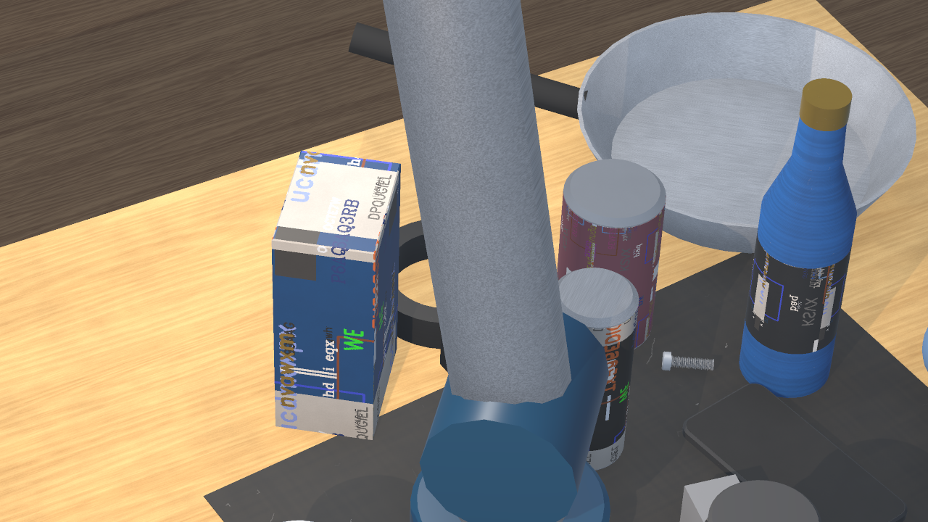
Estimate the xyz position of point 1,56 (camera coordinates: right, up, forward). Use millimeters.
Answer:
(-539, 238, 3144)

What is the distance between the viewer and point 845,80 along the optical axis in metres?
1.974

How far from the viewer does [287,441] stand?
5.647 feet

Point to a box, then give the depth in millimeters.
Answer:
(336, 293), 1642 millimeters

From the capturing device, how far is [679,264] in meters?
1.858

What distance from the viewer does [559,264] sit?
5.787 ft

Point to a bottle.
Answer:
(802,253)

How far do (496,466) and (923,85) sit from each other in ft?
5.647

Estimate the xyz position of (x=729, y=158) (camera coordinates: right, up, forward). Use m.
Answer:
(0.191, 0.074, 1.936)

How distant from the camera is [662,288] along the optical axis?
183.8 cm

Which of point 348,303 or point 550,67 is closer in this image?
point 348,303

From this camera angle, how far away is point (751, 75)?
200.3 cm

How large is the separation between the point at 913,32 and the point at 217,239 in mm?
1567

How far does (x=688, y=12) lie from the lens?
325.0 cm

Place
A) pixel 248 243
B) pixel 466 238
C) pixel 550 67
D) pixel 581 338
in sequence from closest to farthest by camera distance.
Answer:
pixel 466 238, pixel 581 338, pixel 248 243, pixel 550 67

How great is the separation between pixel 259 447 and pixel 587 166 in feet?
0.912

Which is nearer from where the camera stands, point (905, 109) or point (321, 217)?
point (321, 217)

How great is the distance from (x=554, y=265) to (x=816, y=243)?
236 millimetres

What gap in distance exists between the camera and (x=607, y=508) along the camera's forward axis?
1642mm
